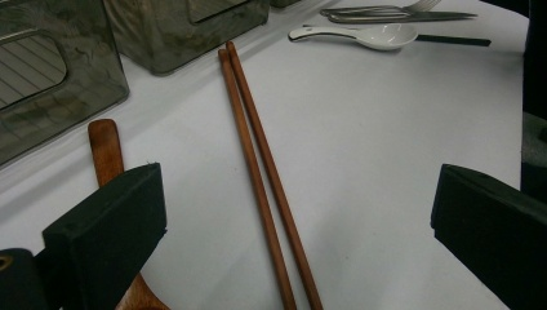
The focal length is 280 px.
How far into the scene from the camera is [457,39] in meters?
0.34

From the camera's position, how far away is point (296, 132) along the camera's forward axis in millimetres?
203

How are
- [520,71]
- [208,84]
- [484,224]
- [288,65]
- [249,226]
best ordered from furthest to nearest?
[520,71] → [288,65] → [208,84] → [249,226] → [484,224]

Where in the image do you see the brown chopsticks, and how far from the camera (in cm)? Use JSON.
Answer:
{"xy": [271, 175], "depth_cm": 17.2}

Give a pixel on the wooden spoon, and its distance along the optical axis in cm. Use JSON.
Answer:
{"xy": [106, 151], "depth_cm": 16.3}

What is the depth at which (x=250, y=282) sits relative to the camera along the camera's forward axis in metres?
0.13

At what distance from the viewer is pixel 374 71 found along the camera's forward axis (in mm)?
271

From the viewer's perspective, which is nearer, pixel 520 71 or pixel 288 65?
pixel 288 65

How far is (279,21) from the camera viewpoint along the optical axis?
1.012 feet

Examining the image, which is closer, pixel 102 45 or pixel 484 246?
pixel 484 246

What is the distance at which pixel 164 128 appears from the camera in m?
0.19

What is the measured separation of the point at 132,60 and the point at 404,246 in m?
0.24

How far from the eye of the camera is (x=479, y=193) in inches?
2.72

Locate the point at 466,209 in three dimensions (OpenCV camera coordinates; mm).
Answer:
(50, 14, 72)

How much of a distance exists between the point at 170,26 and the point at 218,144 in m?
0.09

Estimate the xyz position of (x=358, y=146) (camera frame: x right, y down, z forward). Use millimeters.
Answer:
(61, -6, 203)

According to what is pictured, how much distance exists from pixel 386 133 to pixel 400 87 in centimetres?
7.1

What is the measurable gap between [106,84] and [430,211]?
222mm

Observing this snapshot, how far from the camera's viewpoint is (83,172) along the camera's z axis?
15.9 centimetres
